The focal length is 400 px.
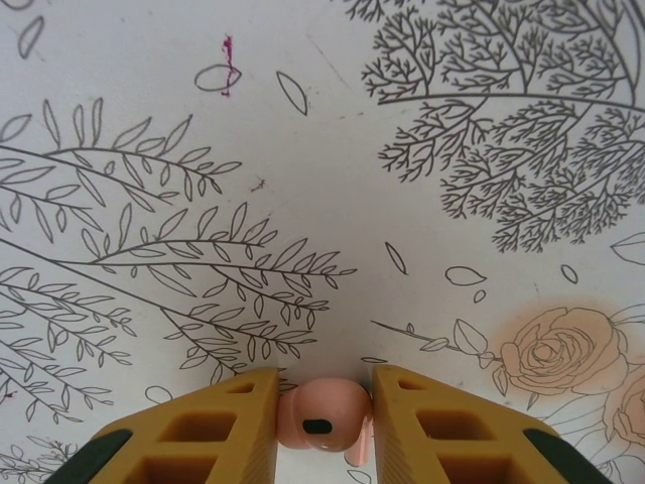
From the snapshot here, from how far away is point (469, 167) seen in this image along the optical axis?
2.81 inches

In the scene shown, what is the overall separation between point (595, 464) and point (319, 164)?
0.12 m

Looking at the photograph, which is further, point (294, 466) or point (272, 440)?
point (294, 466)

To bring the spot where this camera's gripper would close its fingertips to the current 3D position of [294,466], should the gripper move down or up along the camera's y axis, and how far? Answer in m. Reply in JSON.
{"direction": "down", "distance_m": 0.027}

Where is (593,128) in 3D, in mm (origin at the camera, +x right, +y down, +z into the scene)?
(47, -20, 69)

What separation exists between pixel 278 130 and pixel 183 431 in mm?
56

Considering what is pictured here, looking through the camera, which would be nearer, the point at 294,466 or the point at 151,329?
the point at 151,329

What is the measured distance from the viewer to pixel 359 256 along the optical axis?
0.08 m

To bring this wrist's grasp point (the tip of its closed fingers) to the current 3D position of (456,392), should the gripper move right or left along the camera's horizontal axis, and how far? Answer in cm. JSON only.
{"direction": "right", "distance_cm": 2.5}

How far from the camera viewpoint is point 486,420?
0.07 m

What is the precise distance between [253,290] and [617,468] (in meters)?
0.12

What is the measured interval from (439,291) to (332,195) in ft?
0.10

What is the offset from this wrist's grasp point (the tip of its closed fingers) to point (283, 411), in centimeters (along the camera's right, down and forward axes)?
(-1.0, 0.5, -0.3)

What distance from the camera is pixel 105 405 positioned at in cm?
9.4

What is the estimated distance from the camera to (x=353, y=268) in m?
0.08

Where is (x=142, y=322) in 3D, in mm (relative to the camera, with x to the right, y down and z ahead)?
(-38, 17, 84)

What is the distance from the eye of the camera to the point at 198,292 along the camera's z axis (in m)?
0.08

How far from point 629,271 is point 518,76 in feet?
0.16

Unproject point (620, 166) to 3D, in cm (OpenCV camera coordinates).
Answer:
(5.5, -1.4, 7.2)

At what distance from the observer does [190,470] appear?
0.06 meters

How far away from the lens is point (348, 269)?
0.262 ft

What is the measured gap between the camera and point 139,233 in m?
0.07

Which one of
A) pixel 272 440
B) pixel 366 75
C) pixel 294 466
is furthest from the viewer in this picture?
pixel 294 466

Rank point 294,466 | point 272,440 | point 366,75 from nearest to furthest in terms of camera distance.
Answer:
point 366,75 < point 272,440 < point 294,466

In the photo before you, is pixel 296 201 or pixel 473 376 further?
pixel 473 376

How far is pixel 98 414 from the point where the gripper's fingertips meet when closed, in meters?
0.06
